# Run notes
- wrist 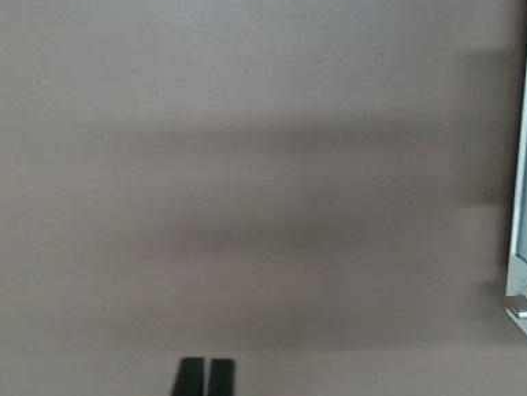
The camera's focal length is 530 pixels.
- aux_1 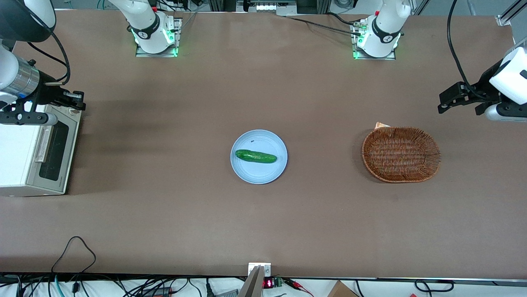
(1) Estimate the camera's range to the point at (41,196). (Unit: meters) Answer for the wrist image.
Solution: 0.509 m
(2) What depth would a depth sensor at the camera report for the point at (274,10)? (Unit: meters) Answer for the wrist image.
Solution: 0.465 m
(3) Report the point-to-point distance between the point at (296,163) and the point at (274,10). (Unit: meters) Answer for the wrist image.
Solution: 0.141 m
